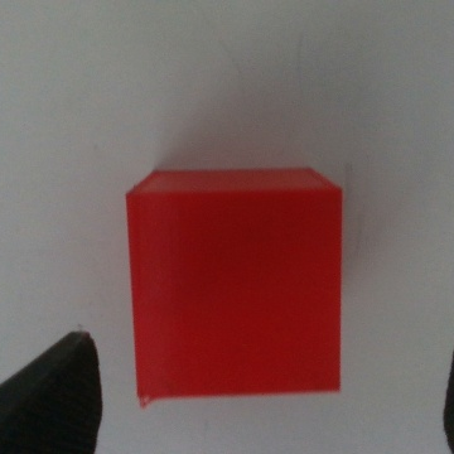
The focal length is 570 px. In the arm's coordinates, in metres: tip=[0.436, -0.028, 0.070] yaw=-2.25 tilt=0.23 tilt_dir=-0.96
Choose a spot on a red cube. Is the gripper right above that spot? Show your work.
Red cube: at (236, 289)
Where the gripper would land: (263, 363)
Offset right in the picture ~ -0.007 m
Offset up in the picture ~ 0.018 m
Picture right, in the arm's axes = (cos(yaw), sin(yaw)) = (cos(-2.25), sin(-2.25)) = (-0.628, -0.778)
Picture up, in the arm's axes = (-sin(yaw), cos(yaw)) = (0.778, -0.628)
Move = offset right * picture right + offset up * picture up = -0.007 * (-0.628, -0.778) + 0.018 * (0.778, -0.628) = (0.018, -0.006) m
Target = tip + move = (0.436, -0.028) + (0.018, -0.006) = (0.454, -0.034) m
Distance to move = sqrt(0.018**2 + (-0.006)**2) = 0.019 m
Lined up (within 0.02 m)? 0.019 < 0.02, so yes
